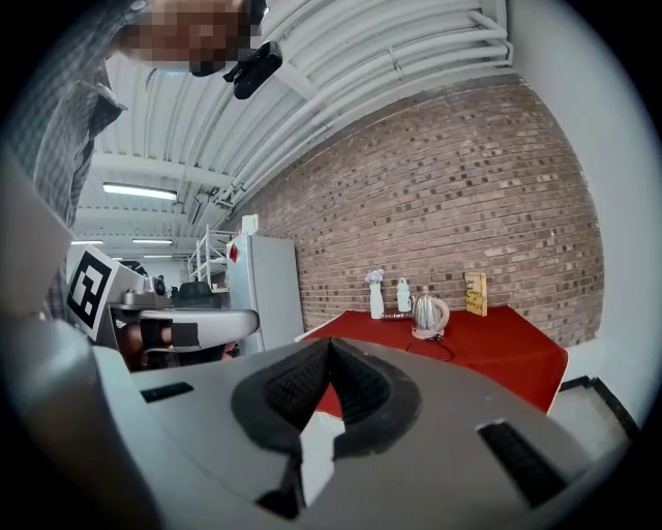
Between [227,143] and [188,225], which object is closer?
[227,143]

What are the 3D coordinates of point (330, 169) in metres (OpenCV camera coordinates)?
(-0.003, -0.916, 1.381)

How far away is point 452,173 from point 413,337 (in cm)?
105.8

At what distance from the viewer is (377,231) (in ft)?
3.79

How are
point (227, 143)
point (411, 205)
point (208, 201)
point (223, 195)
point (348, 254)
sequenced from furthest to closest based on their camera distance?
point (208, 201) → point (223, 195) → point (227, 143) → point (348, 254) → point (411, 205)

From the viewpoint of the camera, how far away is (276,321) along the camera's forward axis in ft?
4.29

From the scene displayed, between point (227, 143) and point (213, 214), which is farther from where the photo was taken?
point (213, 214)

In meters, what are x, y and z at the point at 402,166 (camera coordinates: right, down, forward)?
(0.540, -0.731, 1.000)

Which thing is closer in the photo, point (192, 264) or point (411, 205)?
point (411, 205)

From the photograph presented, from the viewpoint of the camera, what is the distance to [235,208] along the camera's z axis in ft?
8.70

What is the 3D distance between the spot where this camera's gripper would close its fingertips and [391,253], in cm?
109.4

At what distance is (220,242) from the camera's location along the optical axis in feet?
6.35

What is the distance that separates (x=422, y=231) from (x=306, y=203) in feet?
3.75

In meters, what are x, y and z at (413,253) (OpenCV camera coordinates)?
(0.569, -0.074, 1.005)

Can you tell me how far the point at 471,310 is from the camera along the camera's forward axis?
739 millimetres

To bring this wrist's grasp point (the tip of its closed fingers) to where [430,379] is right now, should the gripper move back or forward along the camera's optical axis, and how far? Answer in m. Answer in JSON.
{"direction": "back", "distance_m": 0.056}

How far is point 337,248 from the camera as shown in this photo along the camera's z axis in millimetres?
1369

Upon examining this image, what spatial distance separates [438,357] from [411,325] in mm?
339

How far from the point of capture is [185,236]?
11.268 ft

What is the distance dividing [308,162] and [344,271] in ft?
4.17

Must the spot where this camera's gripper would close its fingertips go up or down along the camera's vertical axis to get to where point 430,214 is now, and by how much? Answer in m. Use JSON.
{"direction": "up", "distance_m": 0.382}

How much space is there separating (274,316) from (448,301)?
1.35 m

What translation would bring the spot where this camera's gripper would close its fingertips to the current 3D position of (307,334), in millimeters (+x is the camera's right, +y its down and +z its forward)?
(-130, 372, 774)

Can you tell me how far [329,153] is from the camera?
1.38 m

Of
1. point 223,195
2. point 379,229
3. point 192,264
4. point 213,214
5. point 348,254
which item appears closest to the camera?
point 379,229

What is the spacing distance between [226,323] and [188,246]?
211.12 inches

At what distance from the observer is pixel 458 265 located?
832 mm
